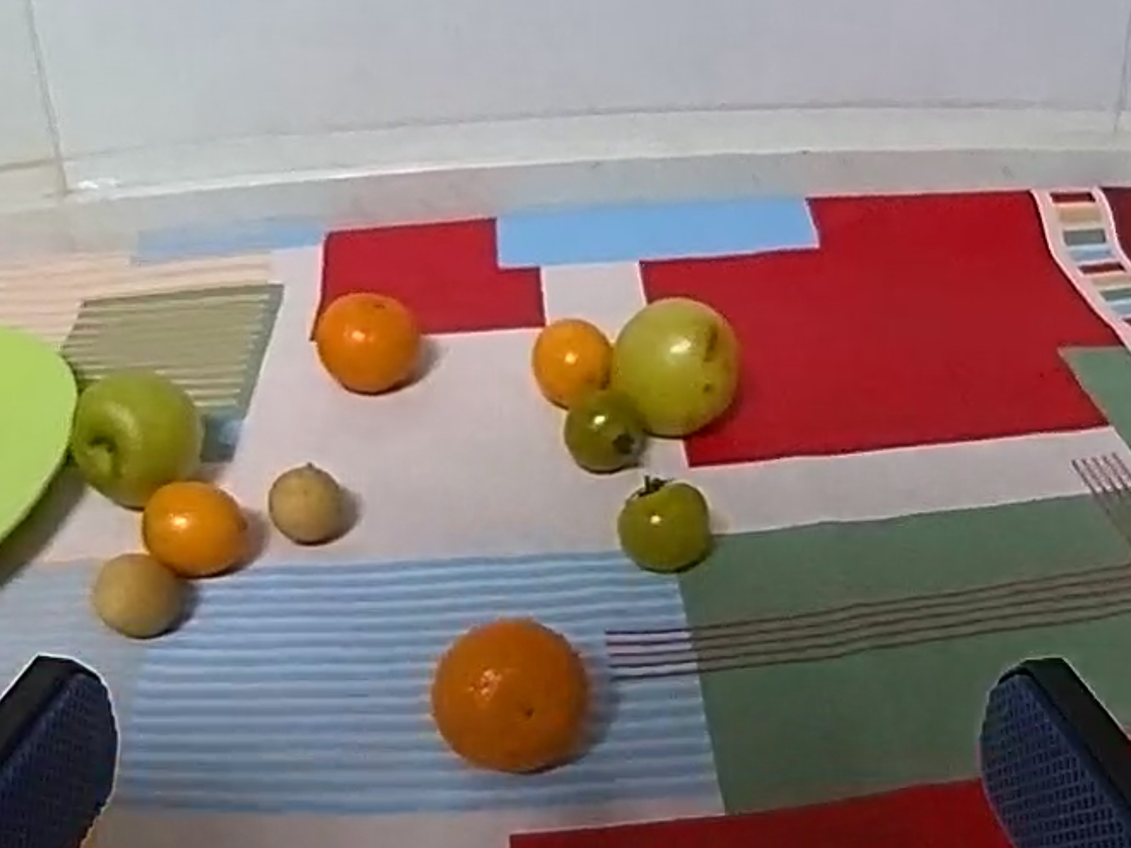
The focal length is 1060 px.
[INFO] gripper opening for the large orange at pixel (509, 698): 3.9 cm
